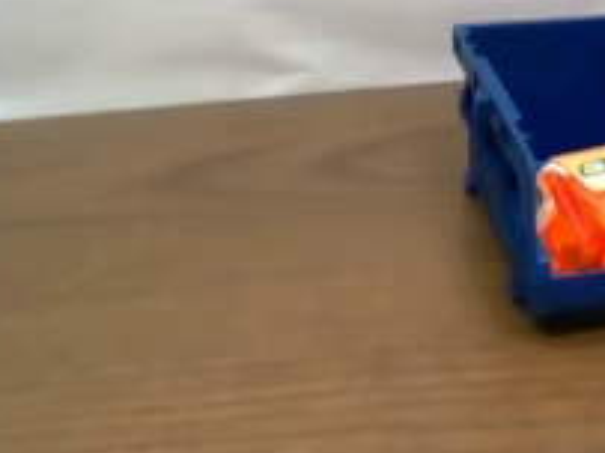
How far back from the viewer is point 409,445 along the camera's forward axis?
1.142 ft

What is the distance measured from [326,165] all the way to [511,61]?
11.9 centimetres

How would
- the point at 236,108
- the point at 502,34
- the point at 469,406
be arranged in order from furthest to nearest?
the point at 236,108
the point at 502,34
the point at 469,406

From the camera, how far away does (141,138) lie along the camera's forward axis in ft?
1.912

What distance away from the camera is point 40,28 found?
0.591 meters

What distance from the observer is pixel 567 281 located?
0.371m

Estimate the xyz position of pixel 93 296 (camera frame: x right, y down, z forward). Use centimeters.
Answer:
(-9.0, 3.1, 44.9)

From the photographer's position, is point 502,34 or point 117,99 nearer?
point 502,34

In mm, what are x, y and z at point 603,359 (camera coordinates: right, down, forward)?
(121, 53, 374)

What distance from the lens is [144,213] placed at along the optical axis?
20.06 inches

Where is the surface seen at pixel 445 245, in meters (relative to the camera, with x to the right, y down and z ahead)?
(0.069, 0.009, 0.458)

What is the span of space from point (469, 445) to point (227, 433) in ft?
0.292

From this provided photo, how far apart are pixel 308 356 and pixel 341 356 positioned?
0.044ft

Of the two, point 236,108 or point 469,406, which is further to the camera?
point 236,108

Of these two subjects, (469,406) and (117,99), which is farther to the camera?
(117,99)

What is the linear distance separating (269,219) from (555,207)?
152 millimetres

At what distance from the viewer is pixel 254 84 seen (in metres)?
0.609

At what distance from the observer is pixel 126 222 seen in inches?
19.88

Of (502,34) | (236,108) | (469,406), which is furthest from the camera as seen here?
(236,108)

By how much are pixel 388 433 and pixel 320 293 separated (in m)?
0.095

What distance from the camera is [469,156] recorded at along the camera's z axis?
0.522 meters

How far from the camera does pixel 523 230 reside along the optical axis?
387 millimetres

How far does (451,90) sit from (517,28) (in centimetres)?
13.7
